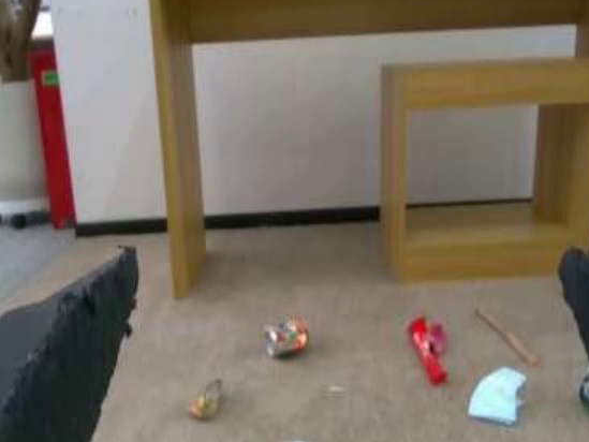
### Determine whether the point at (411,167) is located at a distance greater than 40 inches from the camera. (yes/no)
Yes.

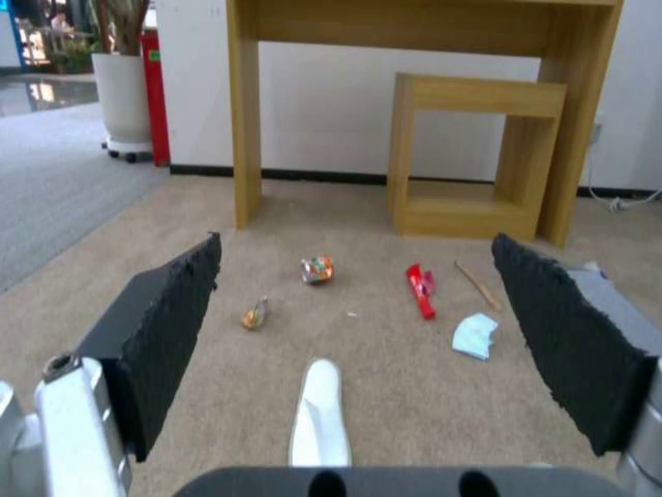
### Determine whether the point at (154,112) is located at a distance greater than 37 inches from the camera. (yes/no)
Yes.

